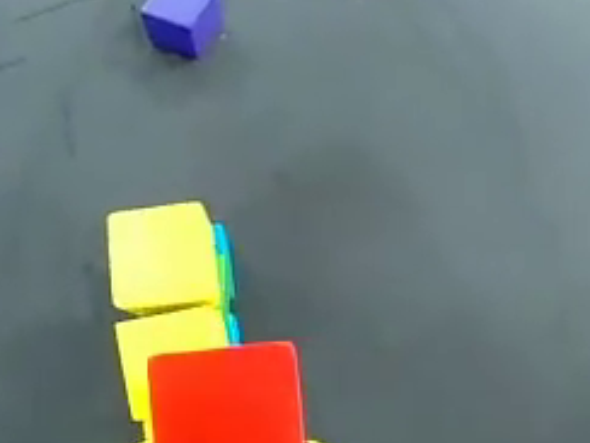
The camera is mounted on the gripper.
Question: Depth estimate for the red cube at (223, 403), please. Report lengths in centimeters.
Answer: It's about 10.3 cm away.

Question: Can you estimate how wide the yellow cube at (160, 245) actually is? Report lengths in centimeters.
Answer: 3.3 cm wide.

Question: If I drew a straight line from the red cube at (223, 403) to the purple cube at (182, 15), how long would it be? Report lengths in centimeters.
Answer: About 20.0 cm, straight-line.

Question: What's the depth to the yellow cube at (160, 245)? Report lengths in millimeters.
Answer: About 153 mm from the camera.

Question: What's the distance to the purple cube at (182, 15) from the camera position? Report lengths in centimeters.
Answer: About 23.4 cm.

